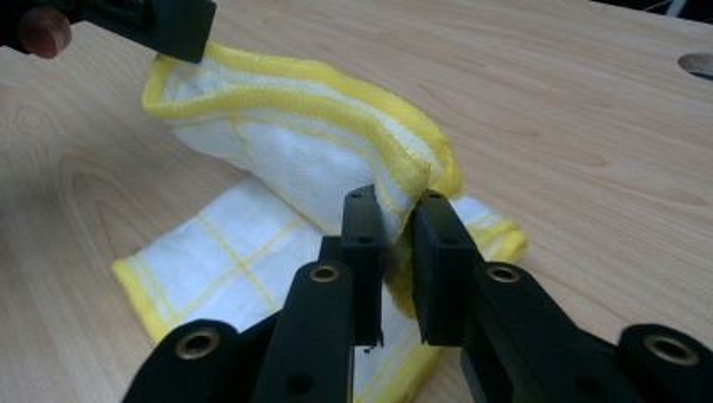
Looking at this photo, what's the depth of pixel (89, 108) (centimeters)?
28.9 cm.
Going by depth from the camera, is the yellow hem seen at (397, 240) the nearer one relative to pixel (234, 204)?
Yes.
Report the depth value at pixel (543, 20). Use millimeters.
354 mm.
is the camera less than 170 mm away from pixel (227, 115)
Yes.
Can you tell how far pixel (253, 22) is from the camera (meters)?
0.389 m.
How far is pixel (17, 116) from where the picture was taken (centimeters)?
28.5 cm.
